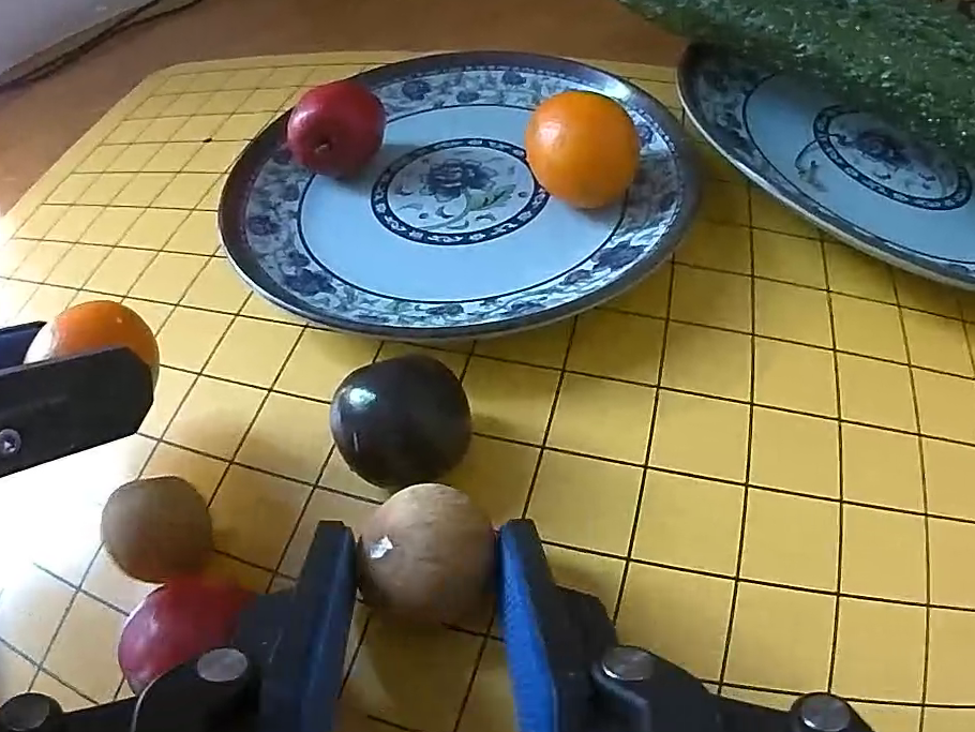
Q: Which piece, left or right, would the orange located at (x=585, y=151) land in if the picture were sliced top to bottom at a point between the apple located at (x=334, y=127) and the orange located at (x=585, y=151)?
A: Right.
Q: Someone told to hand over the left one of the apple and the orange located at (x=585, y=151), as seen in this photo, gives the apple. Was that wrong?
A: No.
